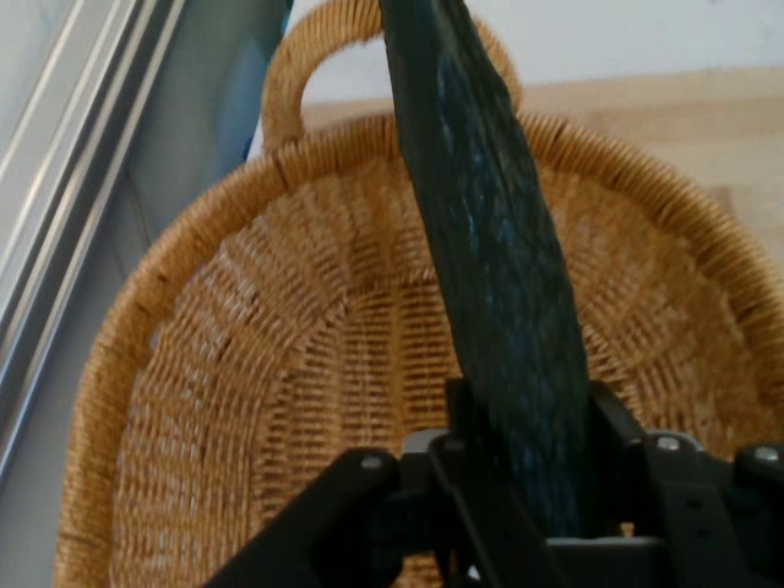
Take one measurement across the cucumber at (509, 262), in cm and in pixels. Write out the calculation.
Physical size ~ 2.7 cm
Edge pixels: (439, 281), (560, 249)
Apparent size = sqrt((560 - 439)**2 + (281 - 249)**2) = 125 px
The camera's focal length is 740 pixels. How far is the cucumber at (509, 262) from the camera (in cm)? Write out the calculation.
Distance from the camera = focal length * physical size / apparent size = 740 * 2.7 / 125 = 16.0 cm
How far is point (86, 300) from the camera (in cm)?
52.0
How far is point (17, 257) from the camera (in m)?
0.451
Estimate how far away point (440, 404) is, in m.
0.334
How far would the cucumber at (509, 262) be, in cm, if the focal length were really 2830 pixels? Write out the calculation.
Distance from the camera = focal length * physical size / apparent size = 2830 * 2.7 / 125 = 61.1 cm
